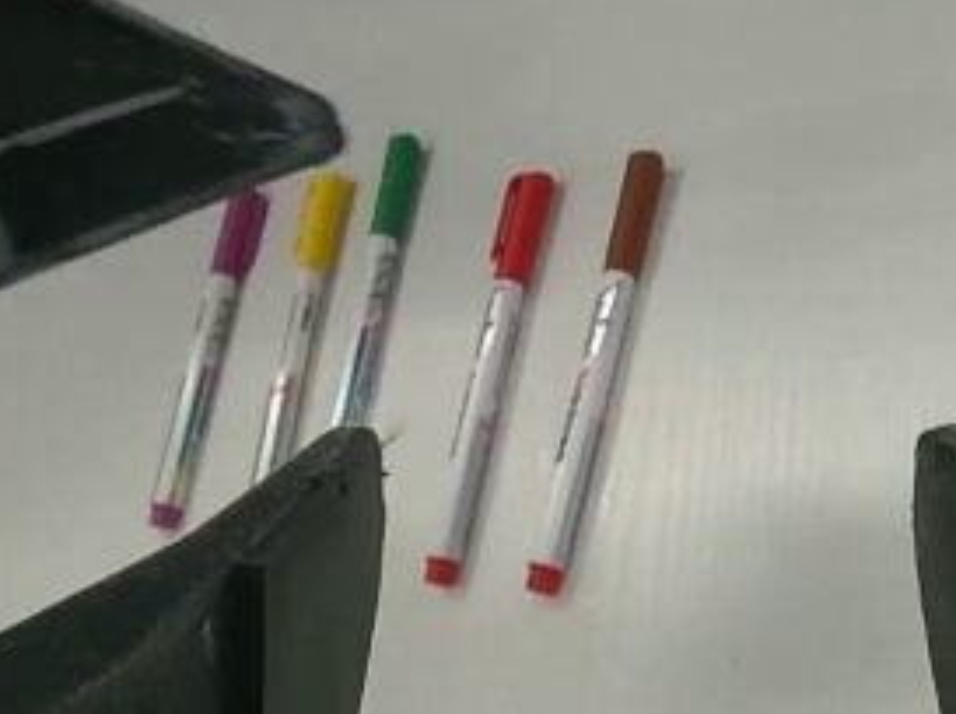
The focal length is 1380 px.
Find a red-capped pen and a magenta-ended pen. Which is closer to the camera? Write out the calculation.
Red-capped pen: pixel (530, 204), depth ~ 45.7 cm
Magenta-ended pen: pixel (232, 285), depth ~ 53.0 cm
Comparison: 45.7 < 53.0
Closer to the camera: red-capped pen
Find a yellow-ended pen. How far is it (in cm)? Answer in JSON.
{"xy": [327, 204], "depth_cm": 51.4}
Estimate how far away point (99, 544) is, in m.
0.51
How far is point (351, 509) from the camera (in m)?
0.13
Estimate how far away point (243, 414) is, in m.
0.50
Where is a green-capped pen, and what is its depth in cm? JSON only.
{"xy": [404, 155], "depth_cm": 50.1}
